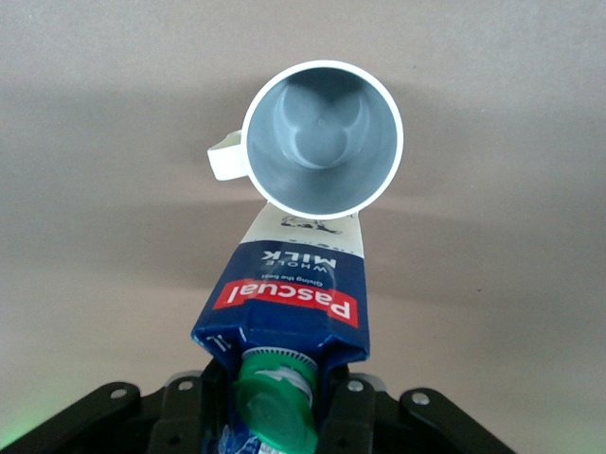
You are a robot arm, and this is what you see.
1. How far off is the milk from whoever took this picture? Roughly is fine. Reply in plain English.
The milk has a depth from the camera of 14 centimeters.
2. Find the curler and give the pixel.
The camera can't see the curler from here.
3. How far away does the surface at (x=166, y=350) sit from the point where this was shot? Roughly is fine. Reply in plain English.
From where the picture was taken, the surface at (x=166, y=350) is about 37 centimeters away.
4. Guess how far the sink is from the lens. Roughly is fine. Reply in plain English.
I can't spot any sink.
